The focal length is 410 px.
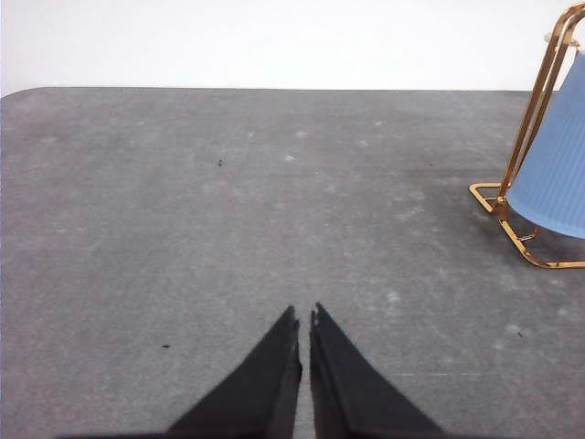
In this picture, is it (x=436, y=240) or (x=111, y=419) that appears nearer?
(x=111, y=419)

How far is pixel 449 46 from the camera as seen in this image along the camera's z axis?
26.45 inches

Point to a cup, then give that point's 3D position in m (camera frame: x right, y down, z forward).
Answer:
(554,173), at (0.170, -0.031, 0.284)

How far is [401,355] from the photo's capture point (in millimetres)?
251

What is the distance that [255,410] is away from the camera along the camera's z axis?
0.245ft

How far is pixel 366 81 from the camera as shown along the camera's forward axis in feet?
2.286

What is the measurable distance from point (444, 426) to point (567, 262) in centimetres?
18.8

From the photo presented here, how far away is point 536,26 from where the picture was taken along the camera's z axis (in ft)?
2.170

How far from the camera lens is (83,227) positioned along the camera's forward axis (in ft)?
1.154

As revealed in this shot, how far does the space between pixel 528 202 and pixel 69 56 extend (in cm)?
67.8

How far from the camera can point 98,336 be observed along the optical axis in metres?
0.257

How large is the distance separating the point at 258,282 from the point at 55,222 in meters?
0.192

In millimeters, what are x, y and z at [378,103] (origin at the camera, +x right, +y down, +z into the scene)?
(116, -179, 647)

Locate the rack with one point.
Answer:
[504,200]

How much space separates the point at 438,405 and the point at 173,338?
0.518ft

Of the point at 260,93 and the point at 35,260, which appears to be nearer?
the point at 35,260

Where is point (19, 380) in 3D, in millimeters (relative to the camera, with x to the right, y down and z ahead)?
(-157, 89, 229)

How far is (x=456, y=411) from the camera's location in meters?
0.221
